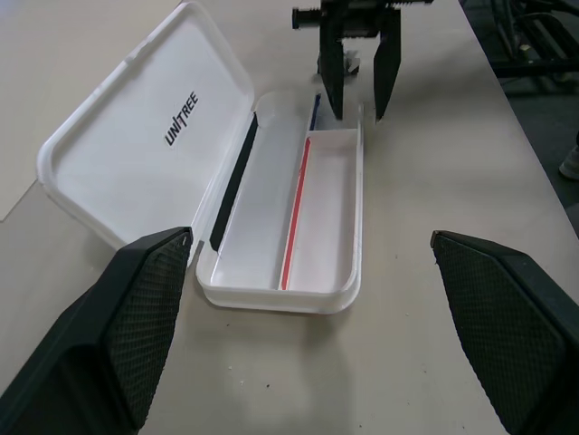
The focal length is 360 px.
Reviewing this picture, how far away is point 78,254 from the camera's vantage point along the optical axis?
0.250 metres

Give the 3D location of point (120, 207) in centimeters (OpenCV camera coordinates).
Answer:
(-8.1, -0.6, 17.1)

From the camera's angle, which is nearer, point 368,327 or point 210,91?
point 368,327

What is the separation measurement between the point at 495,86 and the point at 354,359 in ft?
0.824

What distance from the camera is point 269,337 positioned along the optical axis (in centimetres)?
17.9

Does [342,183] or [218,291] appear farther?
[342,183]

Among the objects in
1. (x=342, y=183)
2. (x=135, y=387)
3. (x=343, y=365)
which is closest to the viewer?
(x=135, y=387)

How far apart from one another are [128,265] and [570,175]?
1.402 m

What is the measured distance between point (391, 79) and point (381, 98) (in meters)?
0.013

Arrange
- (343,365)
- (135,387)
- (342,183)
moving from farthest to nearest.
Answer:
(342,183), (343,365), (135,387)

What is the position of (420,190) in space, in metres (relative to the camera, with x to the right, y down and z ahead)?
(0.083, -0.018, 0.225)

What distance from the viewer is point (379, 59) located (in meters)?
0.235

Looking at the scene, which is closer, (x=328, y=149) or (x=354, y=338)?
(x=354, y=338)

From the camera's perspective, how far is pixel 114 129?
17.9 cm

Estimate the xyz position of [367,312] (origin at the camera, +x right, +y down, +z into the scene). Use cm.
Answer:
(3.9, 4.6, 17.8)

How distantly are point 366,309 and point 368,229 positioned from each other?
0.051 metres

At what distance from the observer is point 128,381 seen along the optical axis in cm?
6.4

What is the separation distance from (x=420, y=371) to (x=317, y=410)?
0.048 metres

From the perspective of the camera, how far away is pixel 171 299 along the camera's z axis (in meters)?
0.085

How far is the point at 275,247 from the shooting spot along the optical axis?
218 mm

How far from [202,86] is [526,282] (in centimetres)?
23.3

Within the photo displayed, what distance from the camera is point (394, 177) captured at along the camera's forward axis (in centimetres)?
23.5

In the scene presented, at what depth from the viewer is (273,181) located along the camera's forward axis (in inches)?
10.12
